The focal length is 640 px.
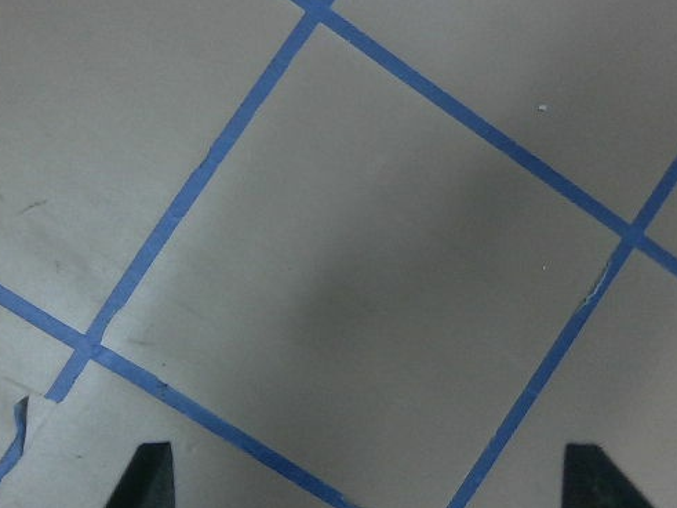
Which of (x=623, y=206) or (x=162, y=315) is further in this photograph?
(x=623, y=206)

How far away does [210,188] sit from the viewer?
374 millimetres

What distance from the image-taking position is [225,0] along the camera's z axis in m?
0.367

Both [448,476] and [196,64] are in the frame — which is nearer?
[196,64]

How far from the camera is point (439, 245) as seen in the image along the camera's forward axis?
1.290 ft

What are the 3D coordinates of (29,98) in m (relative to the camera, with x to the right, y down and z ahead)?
(-0.177, -0.089, 0.358)

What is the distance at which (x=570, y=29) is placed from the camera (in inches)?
15.54

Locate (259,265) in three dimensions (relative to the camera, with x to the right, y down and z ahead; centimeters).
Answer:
(-4.7, 0.7, 38.1)

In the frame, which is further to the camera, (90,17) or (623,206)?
(623,206)

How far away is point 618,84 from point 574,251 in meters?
0.107

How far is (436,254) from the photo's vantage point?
393 millimetres

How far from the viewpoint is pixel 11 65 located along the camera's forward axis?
13.98 inches

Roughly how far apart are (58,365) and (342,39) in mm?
255

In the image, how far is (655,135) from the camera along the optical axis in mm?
406

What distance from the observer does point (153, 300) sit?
0.375 metres

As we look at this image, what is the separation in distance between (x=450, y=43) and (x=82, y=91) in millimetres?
220

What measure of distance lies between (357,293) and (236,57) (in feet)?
0.518

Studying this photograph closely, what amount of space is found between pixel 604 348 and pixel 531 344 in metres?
0.048

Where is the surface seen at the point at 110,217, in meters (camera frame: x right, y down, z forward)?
(-0.133, -0.021, 0.369)

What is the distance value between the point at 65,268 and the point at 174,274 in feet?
0.205

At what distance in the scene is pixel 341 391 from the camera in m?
0.392
